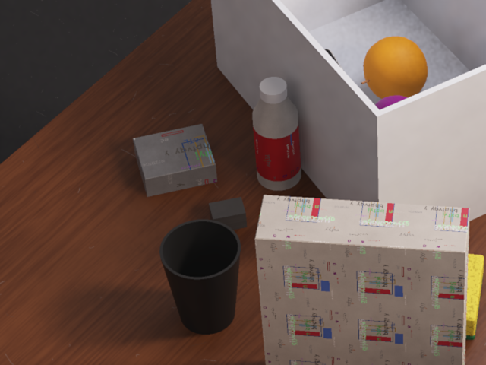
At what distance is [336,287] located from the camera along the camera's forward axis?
182.9cm

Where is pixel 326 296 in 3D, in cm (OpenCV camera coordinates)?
(8.1, 10.9, 184.1)

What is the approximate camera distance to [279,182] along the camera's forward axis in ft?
7.151

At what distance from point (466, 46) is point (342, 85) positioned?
339mm

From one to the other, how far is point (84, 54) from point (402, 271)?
6.732 feet

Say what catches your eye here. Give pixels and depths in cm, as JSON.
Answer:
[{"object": "bottle", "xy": [276, 137], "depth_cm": 212.9}, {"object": "block", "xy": [229, 213], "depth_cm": 213.7}]

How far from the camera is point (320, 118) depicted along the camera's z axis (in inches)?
82.41

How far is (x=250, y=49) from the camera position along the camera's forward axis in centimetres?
221.2

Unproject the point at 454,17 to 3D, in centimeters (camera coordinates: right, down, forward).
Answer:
(25.3, -19.7, 228.8)

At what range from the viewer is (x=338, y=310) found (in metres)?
1.854

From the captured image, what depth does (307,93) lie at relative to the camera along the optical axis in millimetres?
2101

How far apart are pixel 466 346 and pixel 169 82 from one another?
542 millimetres

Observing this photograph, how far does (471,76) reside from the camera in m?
1.981

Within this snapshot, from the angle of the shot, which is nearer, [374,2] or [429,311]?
[429,311]

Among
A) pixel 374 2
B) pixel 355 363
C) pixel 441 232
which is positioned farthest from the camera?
pixel 374 2

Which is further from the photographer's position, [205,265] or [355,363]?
[205,265]

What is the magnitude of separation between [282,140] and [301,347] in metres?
0.313

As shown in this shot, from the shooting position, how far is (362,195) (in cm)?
207.0
